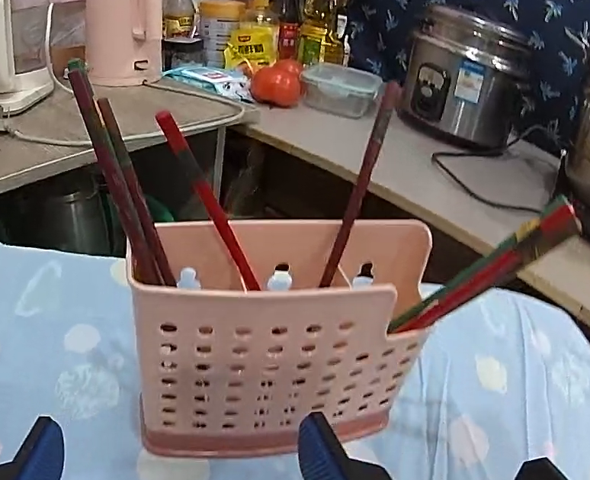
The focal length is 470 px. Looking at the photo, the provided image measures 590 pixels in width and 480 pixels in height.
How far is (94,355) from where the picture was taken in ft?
1.132

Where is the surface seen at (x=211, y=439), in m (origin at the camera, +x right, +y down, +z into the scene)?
(-0.052, 0.131, 0.287)

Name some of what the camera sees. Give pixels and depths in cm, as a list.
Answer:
- pink perforated utensil holder (270, 359): 25.3 cm

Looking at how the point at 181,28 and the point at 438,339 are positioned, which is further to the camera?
the point at 181,28

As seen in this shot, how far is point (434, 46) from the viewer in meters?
0.824

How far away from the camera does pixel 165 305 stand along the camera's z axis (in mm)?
219

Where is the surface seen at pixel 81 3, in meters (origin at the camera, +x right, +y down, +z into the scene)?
(-0.396, -0.497, 0.796)

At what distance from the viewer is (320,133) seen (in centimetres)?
79.4

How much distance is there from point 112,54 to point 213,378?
2.358 feet

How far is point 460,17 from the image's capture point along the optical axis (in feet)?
2.571

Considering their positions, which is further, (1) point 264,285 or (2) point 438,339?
(2) point 438,339

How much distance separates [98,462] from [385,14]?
125.9cm

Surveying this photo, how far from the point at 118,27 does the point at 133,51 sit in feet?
0.180

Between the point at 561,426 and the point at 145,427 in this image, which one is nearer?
the point at 145,427

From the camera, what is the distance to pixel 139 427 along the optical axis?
299mm

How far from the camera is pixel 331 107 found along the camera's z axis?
898mm

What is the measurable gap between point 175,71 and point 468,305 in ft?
2.374

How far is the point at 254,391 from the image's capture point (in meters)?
0.267
